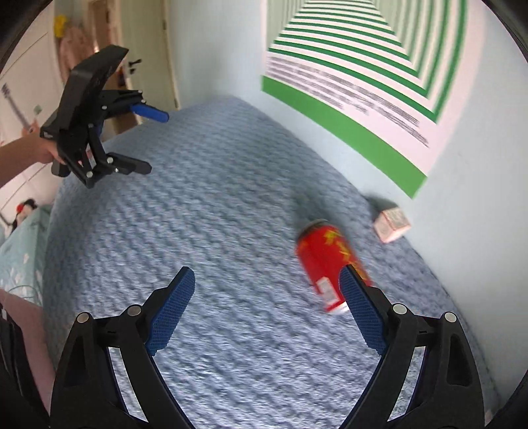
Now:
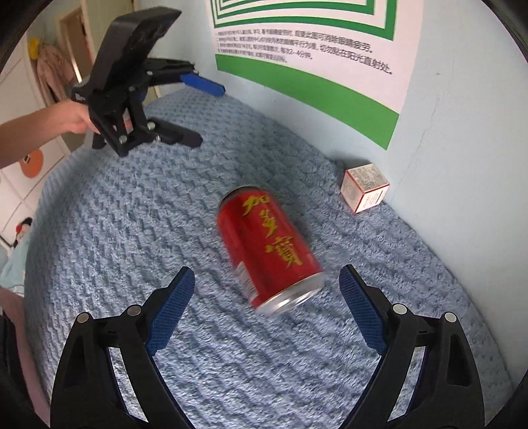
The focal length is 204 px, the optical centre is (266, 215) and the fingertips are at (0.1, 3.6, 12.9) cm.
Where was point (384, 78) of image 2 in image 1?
[422, 148]
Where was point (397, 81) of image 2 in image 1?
[430, 153]
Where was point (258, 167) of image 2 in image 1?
[312, 199]
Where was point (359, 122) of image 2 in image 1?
[395, 174]
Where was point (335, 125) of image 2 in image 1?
[374, 171]
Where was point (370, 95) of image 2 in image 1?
[408, 157]
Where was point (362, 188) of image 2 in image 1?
[393, 226]
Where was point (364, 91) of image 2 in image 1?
[404, 154]
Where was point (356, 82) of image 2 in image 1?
[400, 145]
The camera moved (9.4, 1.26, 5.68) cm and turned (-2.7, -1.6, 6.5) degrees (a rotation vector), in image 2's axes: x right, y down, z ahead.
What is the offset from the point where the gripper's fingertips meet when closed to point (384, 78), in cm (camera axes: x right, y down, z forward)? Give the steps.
In image 1: (422, 148)
Lens distortion: too large to triangulate
Depth ~ 15.1 cm
Right of the camera ~ 12.5 cm
Down from the camera ~ -14.6 cm
From the fingertips = (right, down, depth) - fingertips = (12.5, -14.6, 15.1) - (0.1, 3.6, 12.9) = (12.4, -18.2, 2.2) cm
Between the fingers? no
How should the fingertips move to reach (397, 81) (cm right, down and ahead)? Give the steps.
In image 1: (430, 153)
Lens distortion: too large to triangulate
Depth ~ 14.1 cm
Right of the camera ~ 13.4 cm
Down from the camera ~ -13.8 cm
From the fingertips = (right, down, depth) - fingertips = (13.4, -13.8, 14.1) - (0.1, 3.6, 12.9) = (13.3, -17.4, 1.2) cm
Between the fingers? no
